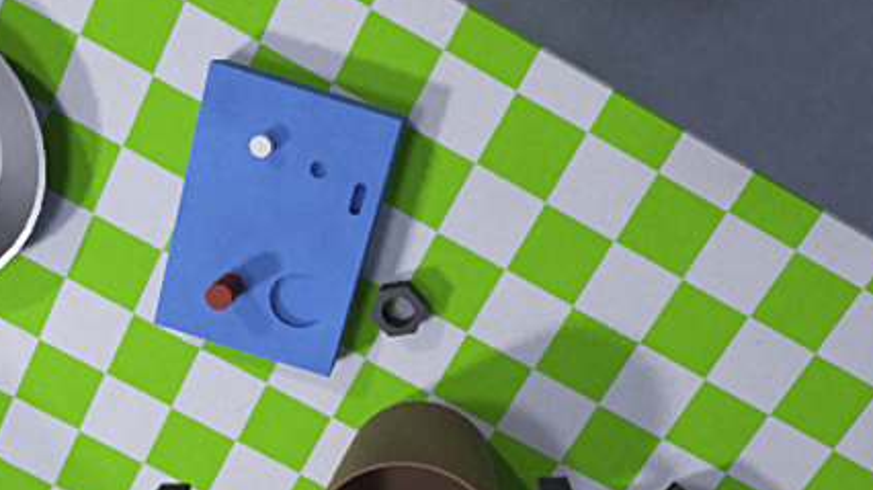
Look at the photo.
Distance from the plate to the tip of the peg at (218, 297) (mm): 20
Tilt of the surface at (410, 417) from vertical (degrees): 5
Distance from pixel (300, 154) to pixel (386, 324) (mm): 98
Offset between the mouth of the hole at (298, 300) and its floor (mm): 4
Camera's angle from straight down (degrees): 15
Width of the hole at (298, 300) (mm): 30
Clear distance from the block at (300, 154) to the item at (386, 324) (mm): 11
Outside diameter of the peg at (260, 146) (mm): 10
